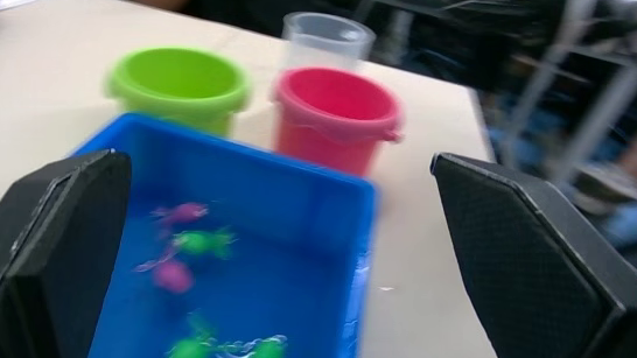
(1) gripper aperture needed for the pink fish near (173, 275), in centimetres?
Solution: 1.9 cm.
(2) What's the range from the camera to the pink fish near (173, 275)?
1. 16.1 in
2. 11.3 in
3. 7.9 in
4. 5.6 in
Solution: 2
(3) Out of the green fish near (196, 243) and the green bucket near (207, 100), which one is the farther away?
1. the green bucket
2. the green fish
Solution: 1
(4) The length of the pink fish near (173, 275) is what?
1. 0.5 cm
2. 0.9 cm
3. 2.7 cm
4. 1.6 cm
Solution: 3
